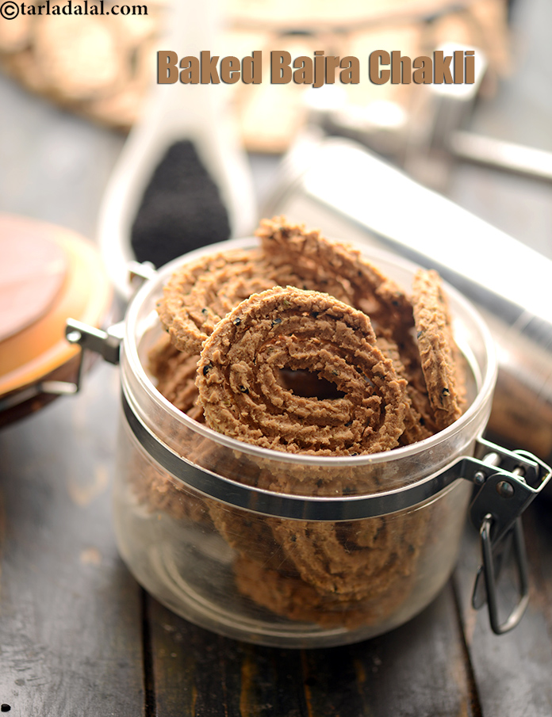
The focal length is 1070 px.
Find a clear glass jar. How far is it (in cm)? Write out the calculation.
Pixel: (289, 505)
Opposite edges: (114, 493), (463, 518)
Apparent span = sqrt((463 - 114)**2 + (518 - 493)**2) = 350 px
Real span ~ 10.0 cm
Depth = focal length * real span / apparent span = 1070 * 10.0 / 350 = 30.6 cm
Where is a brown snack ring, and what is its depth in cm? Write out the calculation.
Pixel: (308, 348)
Opposite edges: (205, 345), (406, 409)
Apparent span = sqrt((406 - 205)**2 + (409 - 345)**2) = 211 px
Real span ~ 5.8 cm
Depth = focal length * real span / apparent span = 1070 * 5.8 / 211 = 29.4 cm
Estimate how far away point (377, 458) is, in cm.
28.2
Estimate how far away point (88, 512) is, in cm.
36.3
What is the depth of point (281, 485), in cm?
28.6
